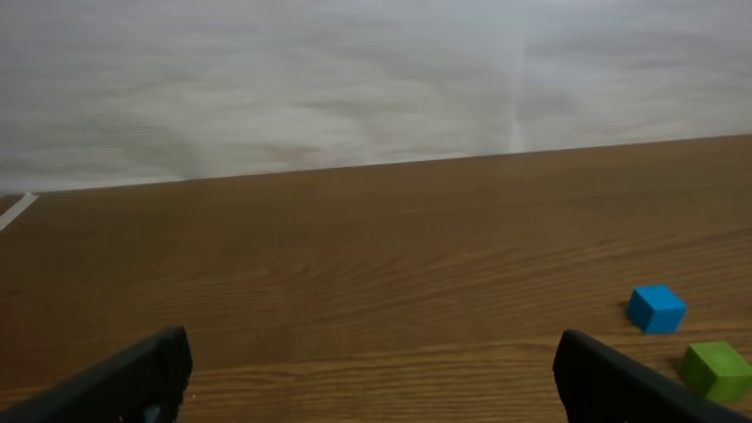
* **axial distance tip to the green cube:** 119 mm
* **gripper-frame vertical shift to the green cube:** 129 mm down
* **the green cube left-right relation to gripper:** right
